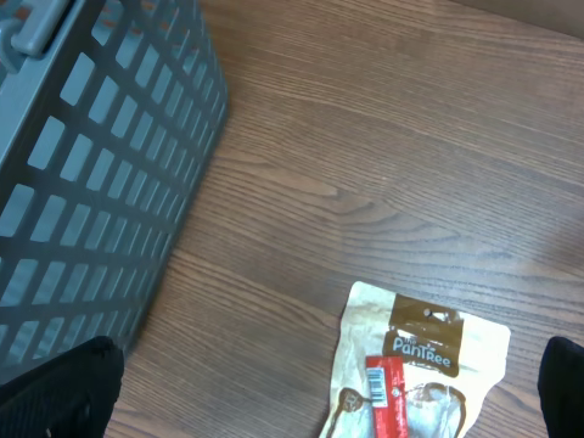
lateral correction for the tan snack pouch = right
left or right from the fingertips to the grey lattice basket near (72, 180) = left
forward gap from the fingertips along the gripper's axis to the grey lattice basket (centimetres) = 13
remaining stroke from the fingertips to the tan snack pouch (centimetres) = 21
